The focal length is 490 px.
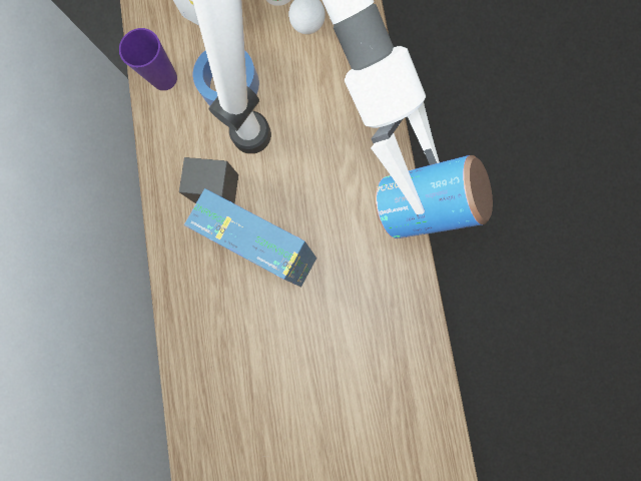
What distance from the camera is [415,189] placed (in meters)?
0.50

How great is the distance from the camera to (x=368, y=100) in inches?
18.35

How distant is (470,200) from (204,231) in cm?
35.8

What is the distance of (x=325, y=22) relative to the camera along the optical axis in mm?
926

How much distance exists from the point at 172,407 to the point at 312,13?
73.4 centimetres

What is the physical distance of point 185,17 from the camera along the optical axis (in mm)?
943

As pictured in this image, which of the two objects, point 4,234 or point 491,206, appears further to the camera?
point 4,234

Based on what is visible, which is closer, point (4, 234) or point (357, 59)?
point (357, 59)

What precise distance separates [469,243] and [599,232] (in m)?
0.38

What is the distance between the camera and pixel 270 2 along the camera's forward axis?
93.3cm

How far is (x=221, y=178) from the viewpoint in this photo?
0.81 meters

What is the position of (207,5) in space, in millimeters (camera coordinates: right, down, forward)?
(-93, -194, 402)

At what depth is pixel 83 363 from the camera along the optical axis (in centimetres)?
95.9

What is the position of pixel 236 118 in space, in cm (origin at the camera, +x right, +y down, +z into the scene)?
(-12.9, -18.8, 74.9)

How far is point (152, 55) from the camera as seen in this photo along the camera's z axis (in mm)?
896

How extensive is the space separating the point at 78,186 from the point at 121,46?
36.3 cm

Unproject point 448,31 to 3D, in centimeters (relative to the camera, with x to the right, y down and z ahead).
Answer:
(40.6, -66.5, 154.7)

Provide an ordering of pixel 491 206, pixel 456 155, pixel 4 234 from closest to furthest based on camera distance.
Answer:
pixel 491 206, pixel 4 234, pixel 456 155

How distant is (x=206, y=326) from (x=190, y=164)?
28.1 centimetres

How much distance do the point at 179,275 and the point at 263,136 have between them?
0.951 feet

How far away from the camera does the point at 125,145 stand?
4.390 feet

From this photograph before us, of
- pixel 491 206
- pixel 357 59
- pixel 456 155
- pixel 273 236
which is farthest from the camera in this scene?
pixel 456 155

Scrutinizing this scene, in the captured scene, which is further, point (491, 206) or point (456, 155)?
point (456, 155)
